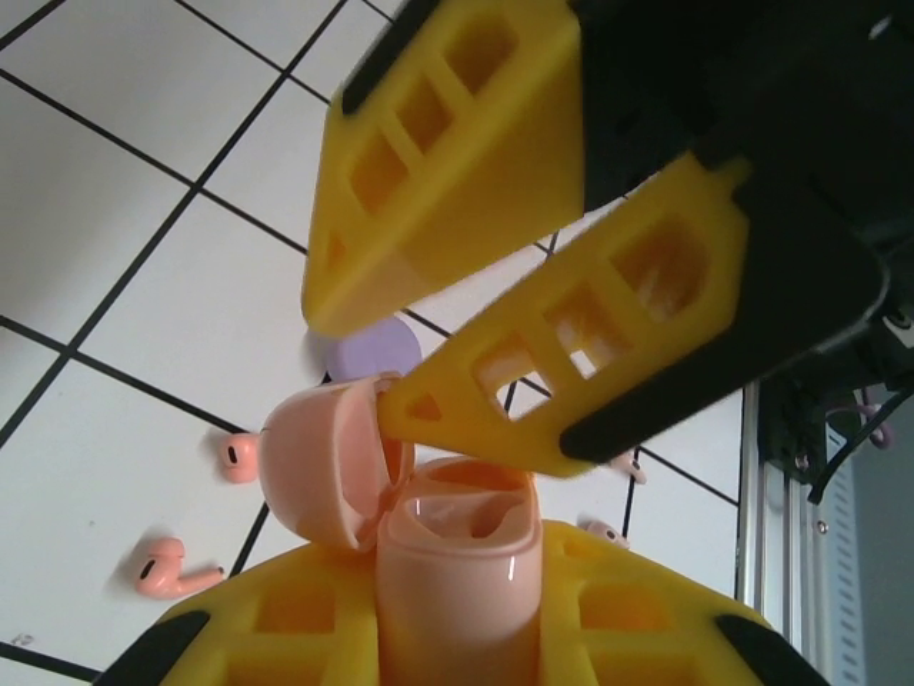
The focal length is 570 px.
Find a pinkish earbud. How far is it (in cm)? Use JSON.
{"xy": [239, 449], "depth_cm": 23.5}
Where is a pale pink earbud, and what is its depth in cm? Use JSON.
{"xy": [160, 579], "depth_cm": 21.0}
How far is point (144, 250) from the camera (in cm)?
25.6
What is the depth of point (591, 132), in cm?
9.1
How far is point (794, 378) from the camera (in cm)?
46.1
